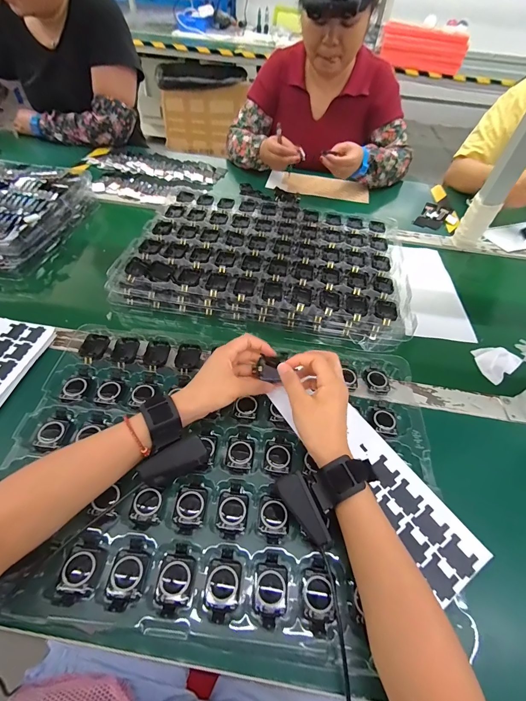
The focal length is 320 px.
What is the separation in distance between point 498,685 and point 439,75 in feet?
9.571

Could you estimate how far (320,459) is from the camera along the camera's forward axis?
12.44 inches

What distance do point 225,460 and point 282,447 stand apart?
70mm

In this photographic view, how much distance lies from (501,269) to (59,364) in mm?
1199

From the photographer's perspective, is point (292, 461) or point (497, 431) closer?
point (292, 461)

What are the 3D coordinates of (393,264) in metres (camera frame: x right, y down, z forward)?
(0.242, -0.160, 0.585)

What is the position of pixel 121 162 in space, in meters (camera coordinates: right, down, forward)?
(-0.390, -0.517, 0.869)

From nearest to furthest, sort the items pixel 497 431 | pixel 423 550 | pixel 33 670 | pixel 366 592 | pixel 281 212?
pixel 366 592 < pixel 423 550 < pixel 33 670 < pixel 497 431 < pixel 281 212

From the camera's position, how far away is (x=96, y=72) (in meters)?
0.854

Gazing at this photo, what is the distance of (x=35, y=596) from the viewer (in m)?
0.278

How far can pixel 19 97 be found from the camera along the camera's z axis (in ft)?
3.261

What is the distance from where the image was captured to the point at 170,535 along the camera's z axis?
0.317m

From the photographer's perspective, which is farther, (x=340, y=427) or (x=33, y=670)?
(x=33, y=670)

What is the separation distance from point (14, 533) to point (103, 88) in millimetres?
1101

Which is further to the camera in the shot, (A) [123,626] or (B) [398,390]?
(B) [398,390]

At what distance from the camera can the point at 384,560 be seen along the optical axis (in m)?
0.268

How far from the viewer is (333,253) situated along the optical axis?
59.6 cm

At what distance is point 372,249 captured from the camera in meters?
0.610

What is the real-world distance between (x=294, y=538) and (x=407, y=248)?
24.90 inches

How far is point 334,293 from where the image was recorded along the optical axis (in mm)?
522

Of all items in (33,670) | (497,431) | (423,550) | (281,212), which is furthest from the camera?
(281,212)

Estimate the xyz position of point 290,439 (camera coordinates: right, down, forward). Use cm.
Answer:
(3.5, 11.3, 40.2)

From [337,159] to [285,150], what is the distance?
0.129 m
